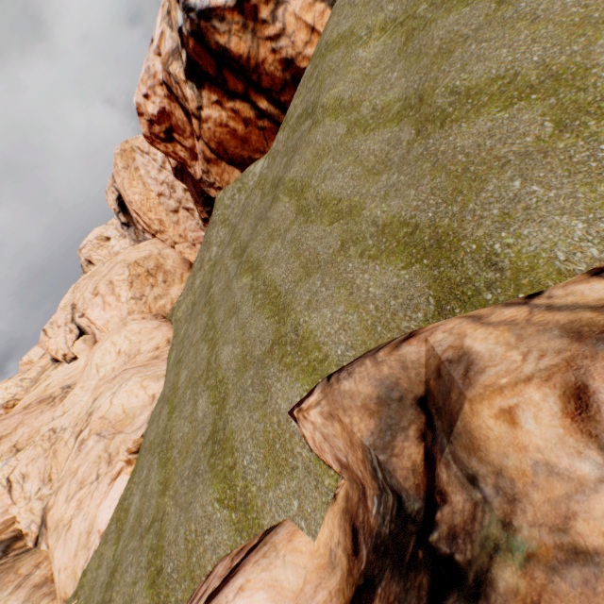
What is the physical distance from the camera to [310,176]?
10.2m

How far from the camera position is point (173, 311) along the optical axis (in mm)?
30234

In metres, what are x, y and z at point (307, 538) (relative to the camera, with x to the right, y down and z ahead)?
(0.08, 3.82, 4.88)

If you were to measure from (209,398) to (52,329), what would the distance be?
1582 inches

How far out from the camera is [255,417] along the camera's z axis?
6.73 m

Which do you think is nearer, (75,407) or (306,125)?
(306,125)

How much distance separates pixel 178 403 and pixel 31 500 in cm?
1220

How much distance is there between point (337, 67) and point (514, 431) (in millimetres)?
13828

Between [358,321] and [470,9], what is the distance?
811 centimetres

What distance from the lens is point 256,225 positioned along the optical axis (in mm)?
13422

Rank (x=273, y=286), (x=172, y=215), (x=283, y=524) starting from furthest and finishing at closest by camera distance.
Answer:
(x=172, y=215) → (x=273, y=286) → (x=283, y=524)

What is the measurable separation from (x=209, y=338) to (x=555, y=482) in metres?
11.4

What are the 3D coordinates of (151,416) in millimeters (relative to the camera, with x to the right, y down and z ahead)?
(-7667, 5841, 15383)

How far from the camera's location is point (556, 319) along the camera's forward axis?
276 cm

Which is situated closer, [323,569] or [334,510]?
[323,569]

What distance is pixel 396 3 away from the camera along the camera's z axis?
10430mm

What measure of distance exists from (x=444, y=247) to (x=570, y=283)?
75.7 inches

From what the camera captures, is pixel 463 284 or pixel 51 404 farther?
pixel 51 404

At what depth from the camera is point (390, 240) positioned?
6273 mm

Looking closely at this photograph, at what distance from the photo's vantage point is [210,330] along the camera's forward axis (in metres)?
12.4

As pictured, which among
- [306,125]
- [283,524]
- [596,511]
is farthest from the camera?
[306,125]

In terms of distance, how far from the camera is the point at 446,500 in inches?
114

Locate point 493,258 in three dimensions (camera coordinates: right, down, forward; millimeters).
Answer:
(2729, -627, 4312)
